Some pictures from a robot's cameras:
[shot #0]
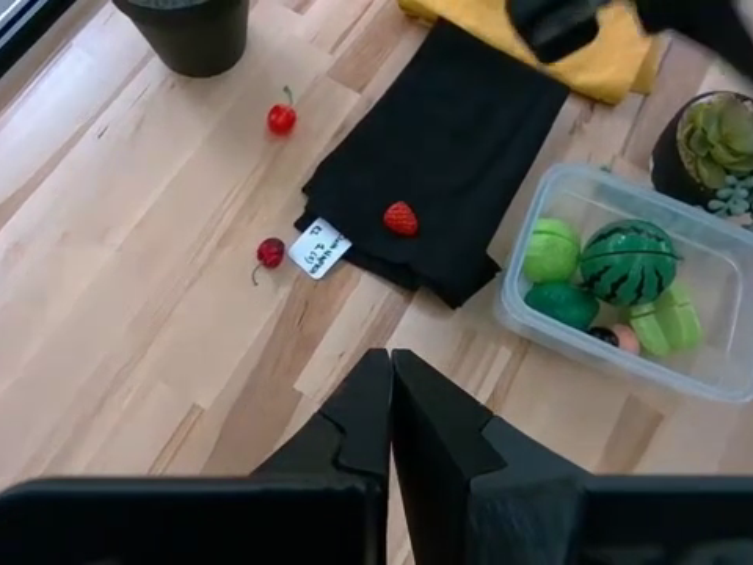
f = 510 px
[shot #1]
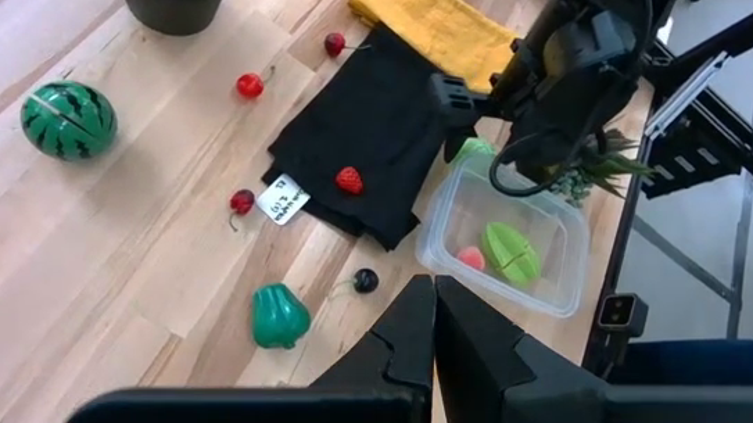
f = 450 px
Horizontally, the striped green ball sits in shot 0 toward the right.
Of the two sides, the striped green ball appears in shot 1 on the left.
